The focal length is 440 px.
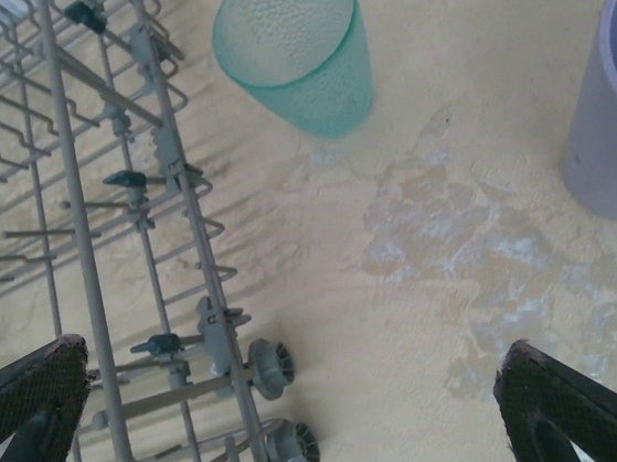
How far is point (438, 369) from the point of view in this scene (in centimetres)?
24.9

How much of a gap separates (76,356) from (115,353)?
0.263 metres

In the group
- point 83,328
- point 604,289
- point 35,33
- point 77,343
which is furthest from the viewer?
point 35,33

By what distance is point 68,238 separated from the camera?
35.9 centimetres

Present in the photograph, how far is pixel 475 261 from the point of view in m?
0.255

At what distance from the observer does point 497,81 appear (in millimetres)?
269

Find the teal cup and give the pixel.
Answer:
(297, 54)

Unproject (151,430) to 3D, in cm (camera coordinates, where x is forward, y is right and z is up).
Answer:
(30.2, -11.0, -13.9)

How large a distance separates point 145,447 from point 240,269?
14.1cm

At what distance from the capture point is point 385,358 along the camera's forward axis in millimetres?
260

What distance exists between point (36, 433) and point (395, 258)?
0.218m

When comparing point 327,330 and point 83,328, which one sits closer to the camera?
point 327,330

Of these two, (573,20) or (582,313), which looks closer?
(582,313)

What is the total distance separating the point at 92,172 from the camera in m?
0.362

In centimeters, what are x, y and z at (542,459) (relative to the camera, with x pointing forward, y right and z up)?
(8.2, 4.3, -4.2)

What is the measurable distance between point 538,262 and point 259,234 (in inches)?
6.73

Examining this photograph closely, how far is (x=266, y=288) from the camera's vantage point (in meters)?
0.293

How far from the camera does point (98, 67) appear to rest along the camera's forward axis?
38.3cm
